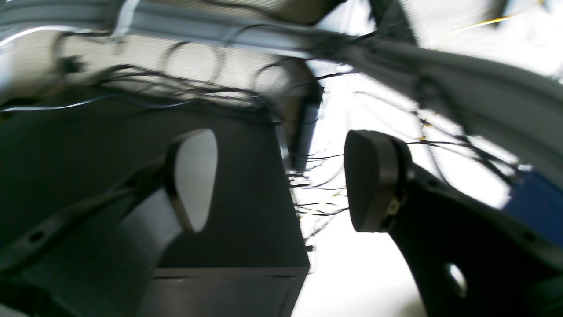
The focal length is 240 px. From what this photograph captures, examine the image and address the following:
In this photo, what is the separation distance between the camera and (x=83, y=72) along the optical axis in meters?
0.313

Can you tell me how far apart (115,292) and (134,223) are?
0.71 inches

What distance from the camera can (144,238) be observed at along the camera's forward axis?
0.071m

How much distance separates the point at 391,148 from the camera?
0.239 ft

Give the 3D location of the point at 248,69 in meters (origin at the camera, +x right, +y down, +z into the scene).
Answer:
(-0.053, -0.127, 0.332)

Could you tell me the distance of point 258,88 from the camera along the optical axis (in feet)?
1.139

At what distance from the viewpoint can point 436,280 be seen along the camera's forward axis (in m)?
0.066

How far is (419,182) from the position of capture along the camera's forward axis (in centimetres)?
6.9

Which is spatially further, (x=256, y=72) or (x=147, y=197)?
(x=256, y=72)

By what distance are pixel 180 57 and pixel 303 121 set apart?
19.2 cm

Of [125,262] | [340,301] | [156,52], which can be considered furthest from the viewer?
[340,301]

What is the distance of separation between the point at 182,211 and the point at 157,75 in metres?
0.310

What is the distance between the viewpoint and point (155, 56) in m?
0.311

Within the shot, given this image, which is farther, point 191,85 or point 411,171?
point 191,85

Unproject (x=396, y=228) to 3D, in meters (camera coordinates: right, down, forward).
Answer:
(0.037, 0.023, 0.080)

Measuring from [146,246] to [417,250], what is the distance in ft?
0.270

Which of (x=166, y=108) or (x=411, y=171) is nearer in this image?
(x=411, y=171)

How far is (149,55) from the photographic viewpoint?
309 mm

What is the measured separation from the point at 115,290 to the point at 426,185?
90mm

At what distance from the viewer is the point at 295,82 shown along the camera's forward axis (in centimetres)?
34.5

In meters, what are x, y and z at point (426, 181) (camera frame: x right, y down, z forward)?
(0.040, 0.006, 0.069)

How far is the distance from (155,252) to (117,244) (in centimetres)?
1.6

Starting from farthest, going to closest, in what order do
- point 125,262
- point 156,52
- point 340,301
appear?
point 340,301
point 156,52
point 125,262
